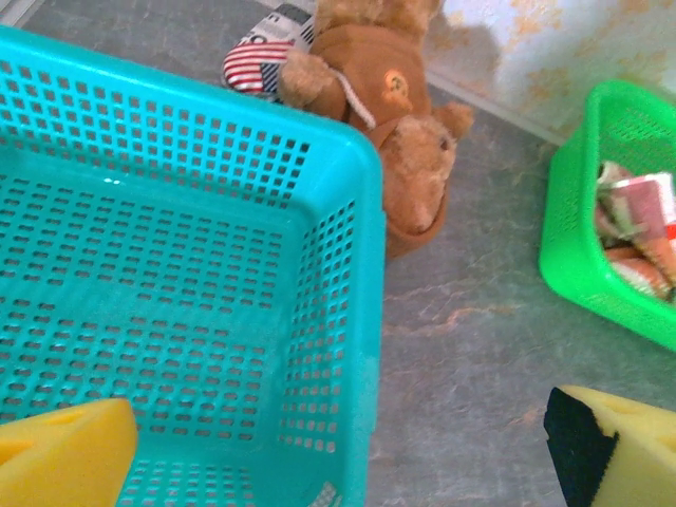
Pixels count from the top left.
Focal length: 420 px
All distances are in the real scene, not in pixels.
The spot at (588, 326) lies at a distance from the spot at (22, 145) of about 0.54 m.
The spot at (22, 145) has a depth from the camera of 0.30 m.
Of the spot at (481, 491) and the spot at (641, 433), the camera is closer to the spot at (641, 433).
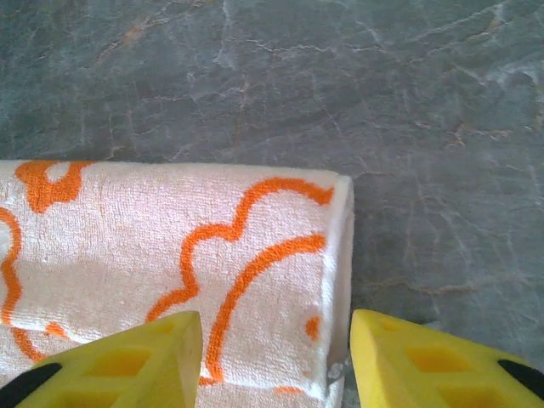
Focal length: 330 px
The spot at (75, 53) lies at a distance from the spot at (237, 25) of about 0.11 m.
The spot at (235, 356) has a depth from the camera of 0.14 m.
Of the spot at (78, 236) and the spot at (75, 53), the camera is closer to the spot at (78, 236).
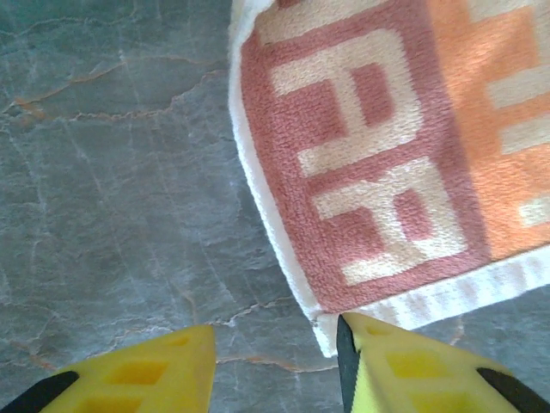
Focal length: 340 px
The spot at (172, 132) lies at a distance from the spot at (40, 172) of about 0.05 m.
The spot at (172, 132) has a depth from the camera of 0.11 m.
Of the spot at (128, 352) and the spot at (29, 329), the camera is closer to the spot at (128, 352).
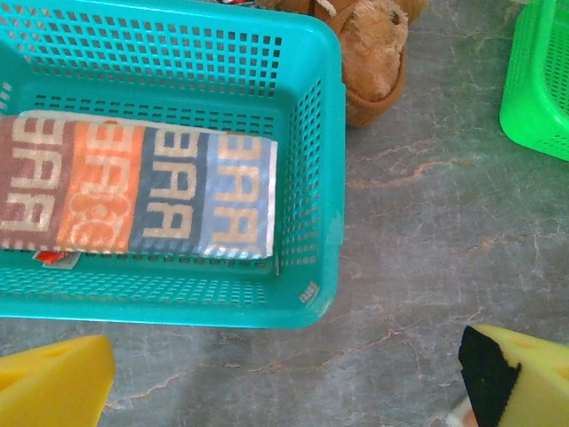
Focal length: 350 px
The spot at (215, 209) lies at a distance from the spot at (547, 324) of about 0.38 m.
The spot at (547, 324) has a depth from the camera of 0.38 m.
